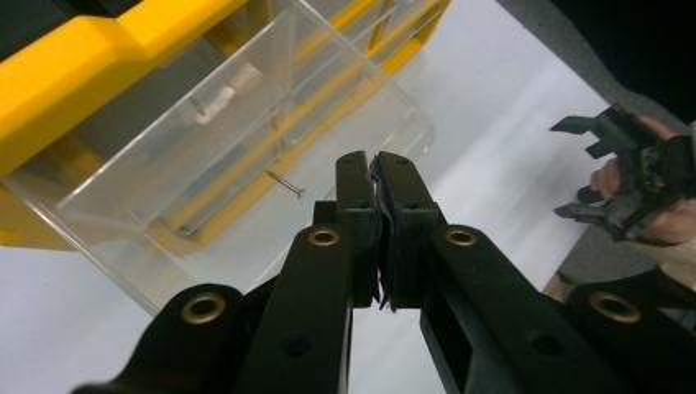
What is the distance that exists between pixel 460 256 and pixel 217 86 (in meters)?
0.119

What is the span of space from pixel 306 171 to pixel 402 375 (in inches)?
10.26

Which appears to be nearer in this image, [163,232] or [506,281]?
[506,281]

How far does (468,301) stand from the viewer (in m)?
0.060

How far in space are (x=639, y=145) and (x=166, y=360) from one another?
0.468m

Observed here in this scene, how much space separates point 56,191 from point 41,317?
0.325 m

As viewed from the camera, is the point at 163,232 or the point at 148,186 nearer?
the point at 148,186

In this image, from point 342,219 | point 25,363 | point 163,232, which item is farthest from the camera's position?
point 25,363

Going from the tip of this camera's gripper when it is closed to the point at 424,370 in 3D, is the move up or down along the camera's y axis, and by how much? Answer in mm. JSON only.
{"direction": "down", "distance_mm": 193}

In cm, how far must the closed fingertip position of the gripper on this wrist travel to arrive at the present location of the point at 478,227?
37.5

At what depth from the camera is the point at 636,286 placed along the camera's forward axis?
1.898ft

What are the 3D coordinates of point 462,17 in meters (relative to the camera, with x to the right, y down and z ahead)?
(0.166, -0.257, 0.508)

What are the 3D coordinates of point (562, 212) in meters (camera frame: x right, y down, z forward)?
(0.221, 0.017, 0.361)

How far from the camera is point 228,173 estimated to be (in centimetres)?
29.2

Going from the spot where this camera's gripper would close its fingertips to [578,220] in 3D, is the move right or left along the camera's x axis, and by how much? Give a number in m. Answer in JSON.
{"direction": "right", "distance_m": 0.225}

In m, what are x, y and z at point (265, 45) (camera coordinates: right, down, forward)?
(-0.035, -0.066, 0.154)

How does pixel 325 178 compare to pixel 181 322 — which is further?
pixel 325 178

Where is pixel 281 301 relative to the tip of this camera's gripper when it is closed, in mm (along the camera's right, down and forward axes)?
(-22, 11, -53)

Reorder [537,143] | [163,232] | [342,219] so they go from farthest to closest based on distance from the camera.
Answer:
[537,143] → [163,232] → [342,219]

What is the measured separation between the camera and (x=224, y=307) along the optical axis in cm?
6.1

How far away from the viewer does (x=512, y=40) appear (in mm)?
512

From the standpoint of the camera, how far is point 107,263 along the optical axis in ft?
0.389

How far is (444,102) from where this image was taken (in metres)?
0.479

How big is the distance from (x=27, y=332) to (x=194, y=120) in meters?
0.363

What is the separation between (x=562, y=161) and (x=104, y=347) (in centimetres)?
59.6

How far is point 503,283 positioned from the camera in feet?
0.208

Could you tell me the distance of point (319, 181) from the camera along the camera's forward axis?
16.95 inches
